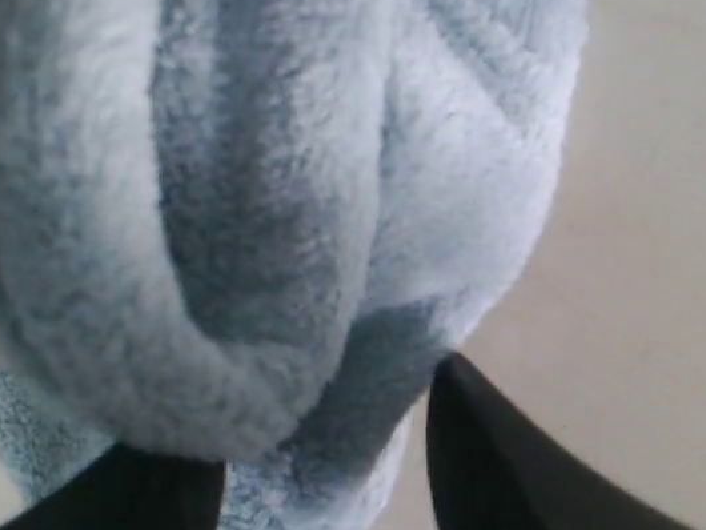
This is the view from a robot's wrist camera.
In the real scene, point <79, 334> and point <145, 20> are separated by 3.8cm, point to point.
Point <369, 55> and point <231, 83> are 1.9cm apart.
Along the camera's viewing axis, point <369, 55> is 8.6cm out.
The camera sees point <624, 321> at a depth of 12.7cm.
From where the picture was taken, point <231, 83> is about 8.1cm away.
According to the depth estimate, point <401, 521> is 15.3cm from the camera.
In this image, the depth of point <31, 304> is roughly 7.6cm.
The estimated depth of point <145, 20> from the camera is 7.5cm.
